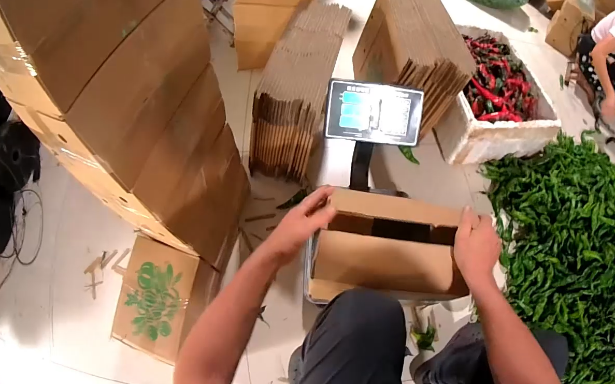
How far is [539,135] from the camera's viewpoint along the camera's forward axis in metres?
0.89

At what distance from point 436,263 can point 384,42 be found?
74.0cm

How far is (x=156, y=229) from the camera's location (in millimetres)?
641

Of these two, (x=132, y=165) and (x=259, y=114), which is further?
(x=259, y=114)

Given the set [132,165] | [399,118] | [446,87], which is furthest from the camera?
[446,87]

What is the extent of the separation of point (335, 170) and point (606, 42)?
4.518 feet

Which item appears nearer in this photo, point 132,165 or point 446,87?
point 132,165

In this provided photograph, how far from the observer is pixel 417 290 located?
1.719 feet

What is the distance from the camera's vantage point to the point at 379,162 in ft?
3.50

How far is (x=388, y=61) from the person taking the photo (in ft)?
2.91

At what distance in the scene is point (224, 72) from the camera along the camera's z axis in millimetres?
1311

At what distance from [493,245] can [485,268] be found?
0.05 m

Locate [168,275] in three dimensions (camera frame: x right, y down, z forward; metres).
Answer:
(-0.355, 0.205, 0.722)

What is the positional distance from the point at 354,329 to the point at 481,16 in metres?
1.97

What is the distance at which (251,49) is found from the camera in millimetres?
1113

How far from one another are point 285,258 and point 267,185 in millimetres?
563

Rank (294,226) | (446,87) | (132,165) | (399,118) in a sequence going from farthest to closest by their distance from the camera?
(446,87) > (399,118) > (294,226) > (132,165)

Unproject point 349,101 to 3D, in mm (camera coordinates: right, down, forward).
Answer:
(98, -218, 740)

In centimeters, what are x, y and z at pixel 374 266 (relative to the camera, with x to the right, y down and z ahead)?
(10.8, 12.5, 51.3)

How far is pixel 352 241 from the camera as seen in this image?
1.651ft

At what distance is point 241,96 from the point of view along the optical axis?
4.223 ft

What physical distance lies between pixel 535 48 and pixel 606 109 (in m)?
0.65
